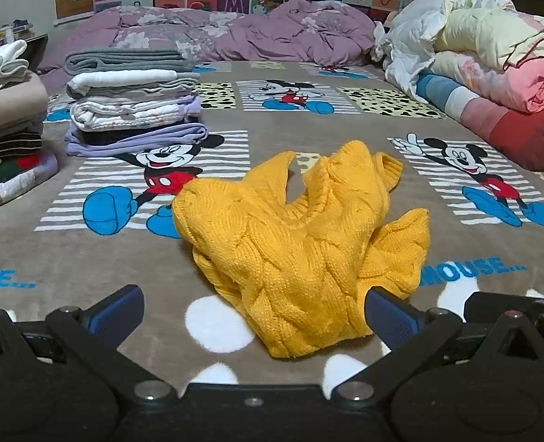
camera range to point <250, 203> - 32 cm
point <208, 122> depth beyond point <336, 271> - 47 cm
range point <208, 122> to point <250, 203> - 46 cm
